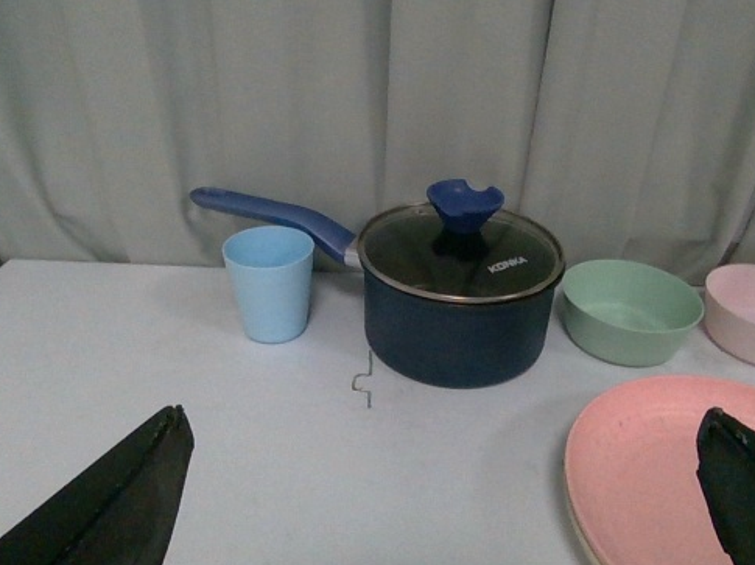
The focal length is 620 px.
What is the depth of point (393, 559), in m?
0.367
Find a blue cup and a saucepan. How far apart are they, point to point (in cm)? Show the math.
Blue cup: at (273, 249), depth ≈ 56.3 cm
Saucepan: at (463, 326), depth ≈ 46.7 cm
Gap in the image plane ≈ 17.0 cm
Depth gap = 56.3 − 46.7 = 9.6 cm
Total distance = √(gap in the image plane² + depth gap²) = √(17.0² + 9.6²) = 19.5 cm
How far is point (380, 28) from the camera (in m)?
0.505
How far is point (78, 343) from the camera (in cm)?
55.1
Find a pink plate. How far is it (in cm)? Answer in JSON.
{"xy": [646, 444], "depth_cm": 44.1}
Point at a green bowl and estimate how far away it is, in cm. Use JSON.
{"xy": [632, 312], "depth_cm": 60.1}
